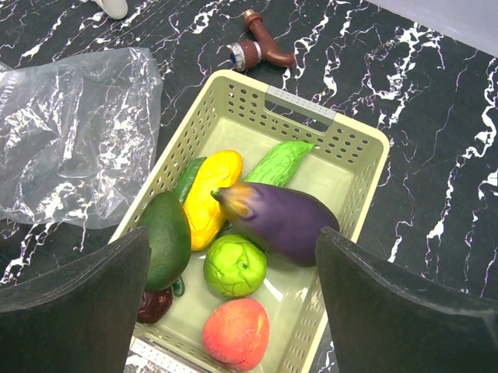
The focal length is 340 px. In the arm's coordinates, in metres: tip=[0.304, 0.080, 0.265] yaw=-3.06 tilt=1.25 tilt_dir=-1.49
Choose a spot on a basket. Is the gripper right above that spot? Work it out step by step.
Basket: pixel (229, 122)
Going straight down, the gripper lands at: (231, 281)
Offset right in the picture: about -0.001 m
Offset up in the picture: about 0.211 m
Picture right, in the arm's axes = (cos(yaw), sin(yaw)) = (cos(-3.06), sin(-3.06)) = (-0.997, -0.082)
Picture up, in the arm's axes = (-sin(yaw), cos(yaw)) = (0.082, -0.997)
Move = offset right * picture right + offset up * picture up = -0.001 * (-0.997, -0.082) + 0.211 * (0.082, -0.997) = (0.018, -0.210) m
Target = tip + move = (0.304, 0.080) + (0.018, -0.210) = (0.322, -0.130) m
Distance to move = sqrt(0.018^2 + (-0.210)^2) = 0.211 m
Lined up (within 0.02 m)? 0.211 >= 0.02, so no
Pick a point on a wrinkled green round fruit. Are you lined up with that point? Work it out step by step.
Wrinkled green round fruit: pixel (236, 262)
Going straight down, the gripper lands at: (231, 281)
Offset right in the picture: about 0.006 m
Offset up in the picture: about 0.019 m
Picture right, in the arm's axes = (cos(yaw), sin(yaw)) = (cos(-3.06), sin(-3.06)) = (-0.997, -0.082)
Picture up, in the arm's axes = (-sin(yaw), cos(yaw)) = (0.082, -0.997)
Move = offset right * picture right + offset up * picture up = 0.006 * (-0.997, -0.082) + 0.019 * (0.082, -0.997) = (-0.004, -0.019) m
Target = tip + move = (0.304, 0.080) + (-0.004, -0.019) = (0.300, 0.061) m
Distance to move = sqrt((-0.004)^2 + (-0.019)^2) = 0.019 m
Lined up (within 0.02 m)? 0.019 < 0.02, so yes
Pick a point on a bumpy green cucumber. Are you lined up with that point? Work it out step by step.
Bumpy green cucumber: pixel (275, 169)
Going straight down, the gripper lands at: (231, 281)
Offset right in the picture: about 0.050 m
Offset up in the picture: about 0.125 m
Picture right, in the arm's axes = (cos(yaw), sin(yaw)) = (cos(-3.06), sin(-3.06)) = (-0.997, -0.082)
Picture up, in the arm's axes = (-sin(yaw), cos(yaw)) = (0.082, -0.997)
Move = offset right * picture right + offset up * picture up = 0.050 * (-0.997, -0.082) + 0.125 * (0.082, -0.997) = (-0.040, -0.129) m
Target = tip + move = (0.304, 0.080) + (-0.040, -0.129) = (0.264, -0.049) m
Distance to move = sqrt((-0.040)^2 + (-0.129)^2) = 0.135 m
Lined up (within 0.02 m)? 0.135 >= 0.02, so no
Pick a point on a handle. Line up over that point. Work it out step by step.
Handle: pixel (278, 96)
Going straight down, the gripper lands at: (231, 281)
Offset right in the picture: about 0.052 m
Offset up in the picture: about 0.193 m
Picture right, in the arm's axes = (cos(yaw), sin(yaw)) = (cos(-3.06), sin(-3.06)) = (-0.997, -0.082)
Picture up, in the arm's axes = (-sin(yaw), cos(yaw)) = (0.082, -0.997)
Move = offset right * picture right + offset up * picture up = 0.052 * (-0.997, -0.082) + 0.193 * (0.082, -0.997) = (-0.036, -0.197) m
Target = tip + move = (0.304, 0.080) + (-0.036, -0.197) = (0.268, -0.117) m
Distance to move = sqrt((-0.036)^2 + (-0.197)^2) = 0.200 m
Lined up before moving (within 0.02 m)? 0.200 >= 0.02, so no
